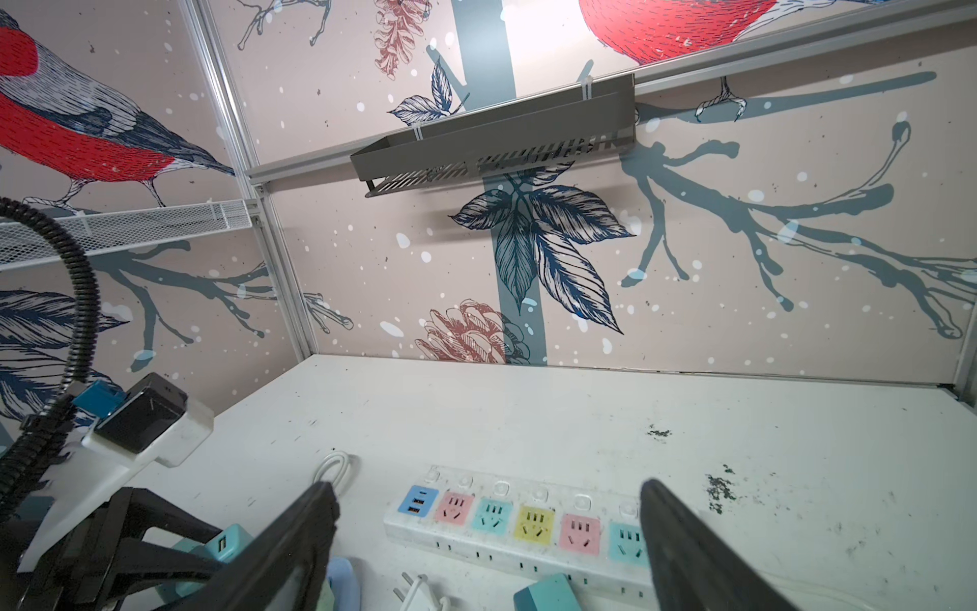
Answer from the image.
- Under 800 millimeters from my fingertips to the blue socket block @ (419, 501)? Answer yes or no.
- Yes
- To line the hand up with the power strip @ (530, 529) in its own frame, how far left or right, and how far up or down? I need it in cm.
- 4.3 centimeters right; 23.4 centimeters down
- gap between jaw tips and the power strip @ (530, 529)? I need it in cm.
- About 27.2 centimeters
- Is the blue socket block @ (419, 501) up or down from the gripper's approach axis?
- Down
